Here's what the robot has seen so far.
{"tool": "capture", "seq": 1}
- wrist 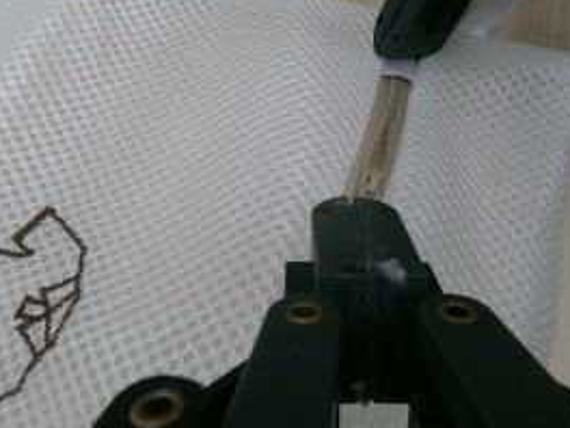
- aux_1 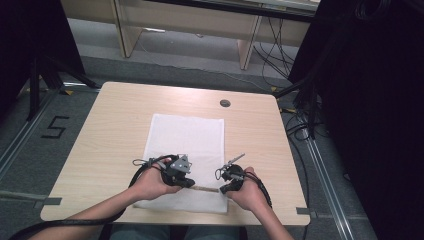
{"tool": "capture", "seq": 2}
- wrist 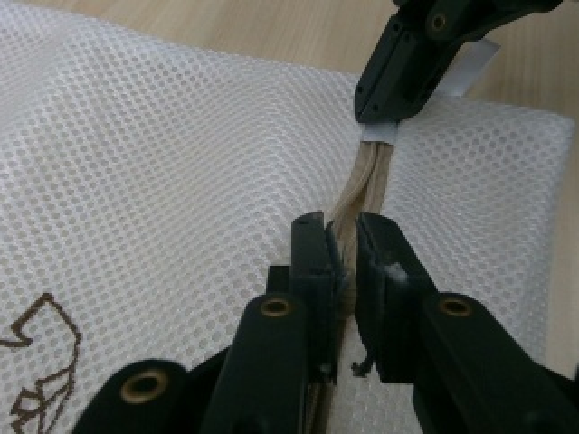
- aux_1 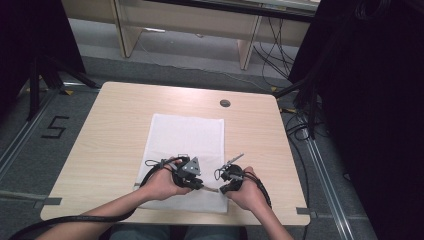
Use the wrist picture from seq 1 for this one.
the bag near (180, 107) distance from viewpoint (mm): 179
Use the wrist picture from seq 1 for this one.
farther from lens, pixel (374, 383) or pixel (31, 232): pixel (31, 232)
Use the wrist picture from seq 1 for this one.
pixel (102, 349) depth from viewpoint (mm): 144
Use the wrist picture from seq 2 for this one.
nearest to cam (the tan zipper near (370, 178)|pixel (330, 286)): pixel (330, 286)
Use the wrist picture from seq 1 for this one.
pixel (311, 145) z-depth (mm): 171
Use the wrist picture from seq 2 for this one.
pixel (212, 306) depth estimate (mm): 137
